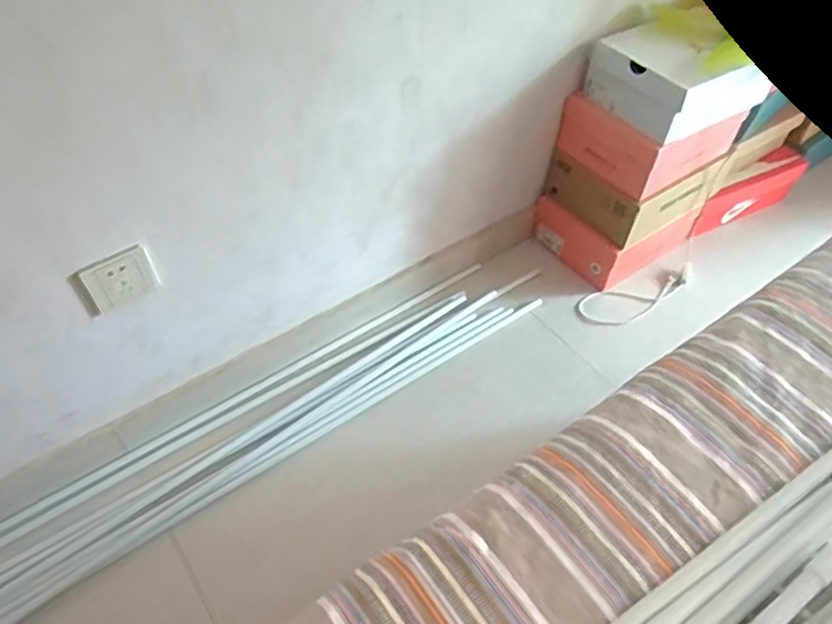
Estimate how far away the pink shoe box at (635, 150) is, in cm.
130.9
